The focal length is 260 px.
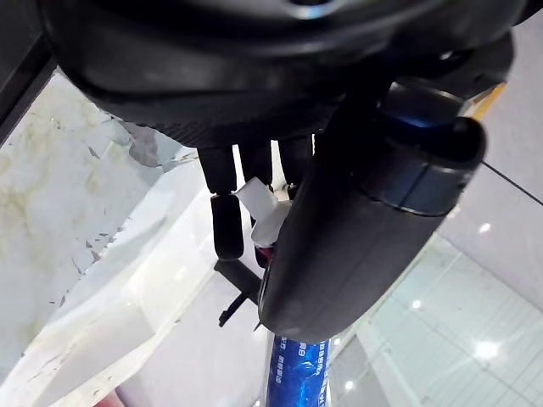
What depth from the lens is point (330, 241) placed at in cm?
5.7

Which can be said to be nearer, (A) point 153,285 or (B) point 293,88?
(B) point 293,88

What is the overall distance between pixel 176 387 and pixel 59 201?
704 mm

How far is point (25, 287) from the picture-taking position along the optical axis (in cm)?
21.8

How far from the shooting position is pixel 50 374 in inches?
11.76

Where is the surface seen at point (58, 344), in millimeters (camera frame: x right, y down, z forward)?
(-236, 138, 267)

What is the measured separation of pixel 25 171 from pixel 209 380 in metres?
0.68

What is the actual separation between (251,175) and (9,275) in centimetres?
24.4

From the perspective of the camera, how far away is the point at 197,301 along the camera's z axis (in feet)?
2.37

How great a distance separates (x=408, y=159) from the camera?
45mm

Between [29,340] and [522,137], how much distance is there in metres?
0.94

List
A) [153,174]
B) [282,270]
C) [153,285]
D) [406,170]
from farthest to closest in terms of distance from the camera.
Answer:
1. [153,285]
2. [153,174]
3. [282,270]
4. [406,170]

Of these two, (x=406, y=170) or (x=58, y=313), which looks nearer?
(x=406, y=170)

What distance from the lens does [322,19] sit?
42 millimetres

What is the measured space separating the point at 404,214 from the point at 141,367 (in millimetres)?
910

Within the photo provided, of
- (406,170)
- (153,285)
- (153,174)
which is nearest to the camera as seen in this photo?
(406,170)

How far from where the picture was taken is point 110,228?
21.9cm

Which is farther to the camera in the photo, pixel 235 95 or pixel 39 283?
pixel 39 283

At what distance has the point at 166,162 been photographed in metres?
0.22

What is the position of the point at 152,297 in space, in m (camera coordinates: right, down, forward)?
(-0.312, 0.199, 0.612)

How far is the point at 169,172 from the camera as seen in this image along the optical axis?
0.23 metres

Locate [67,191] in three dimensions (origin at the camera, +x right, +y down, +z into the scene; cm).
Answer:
(-18.5, -1.9, 22.0)

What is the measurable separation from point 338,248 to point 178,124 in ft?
0.18
